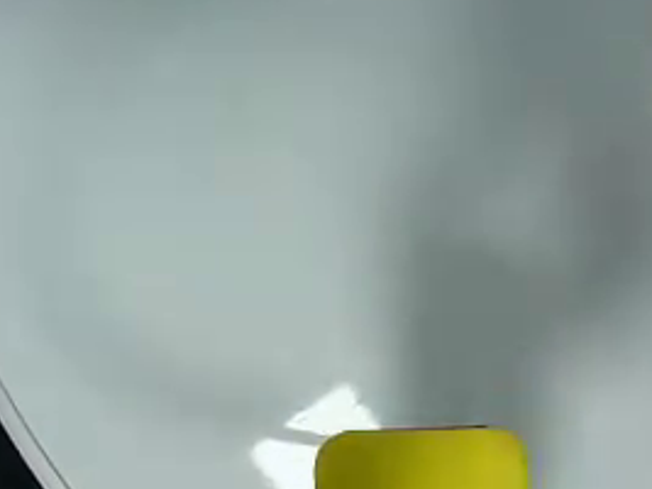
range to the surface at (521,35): 18.4 centimeters
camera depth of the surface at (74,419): 22.0 centimeters
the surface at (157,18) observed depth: 21.6 centimeters
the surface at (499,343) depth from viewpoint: 18.3 centimeters
